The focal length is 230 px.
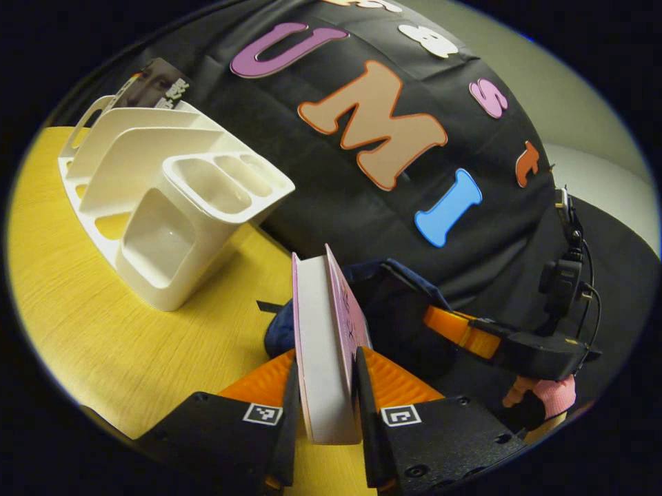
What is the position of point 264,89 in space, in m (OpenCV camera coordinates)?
(-0.168, -0.455, 0.401)

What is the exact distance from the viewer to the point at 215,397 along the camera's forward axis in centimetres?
6.3

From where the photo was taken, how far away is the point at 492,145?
0.525 m

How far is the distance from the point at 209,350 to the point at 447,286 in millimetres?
770

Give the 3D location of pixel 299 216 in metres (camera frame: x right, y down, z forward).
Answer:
(-0.085, -0.096, 0.585)

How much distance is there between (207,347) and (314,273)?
0.171 metres

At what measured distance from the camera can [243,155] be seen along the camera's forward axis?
0.966 ft

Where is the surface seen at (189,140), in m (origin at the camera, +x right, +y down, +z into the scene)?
(-0.219, -0.192, 0.252)

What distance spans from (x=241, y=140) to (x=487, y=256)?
0.940 meters

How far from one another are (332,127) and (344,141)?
0.173 feet

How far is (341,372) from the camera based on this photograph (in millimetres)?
106

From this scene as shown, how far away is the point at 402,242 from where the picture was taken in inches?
25.00

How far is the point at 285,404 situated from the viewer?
0.235 ft

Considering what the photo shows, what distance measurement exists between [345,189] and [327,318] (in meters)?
0.484

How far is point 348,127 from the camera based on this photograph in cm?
46.6

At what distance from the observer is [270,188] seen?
0.291 meters

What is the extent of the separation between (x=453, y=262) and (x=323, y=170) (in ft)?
1.780

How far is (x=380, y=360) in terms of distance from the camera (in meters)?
0.121

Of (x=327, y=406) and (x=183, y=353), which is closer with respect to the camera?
(x=327, y=406)

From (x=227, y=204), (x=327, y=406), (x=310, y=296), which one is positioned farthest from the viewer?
(x=227, y=204)

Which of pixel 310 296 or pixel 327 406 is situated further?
pixel 310 296

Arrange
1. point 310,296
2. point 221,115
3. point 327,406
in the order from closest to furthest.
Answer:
1. point 327,406
2. point 310,296
3. point 221,115

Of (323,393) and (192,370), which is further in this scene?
(192,370)
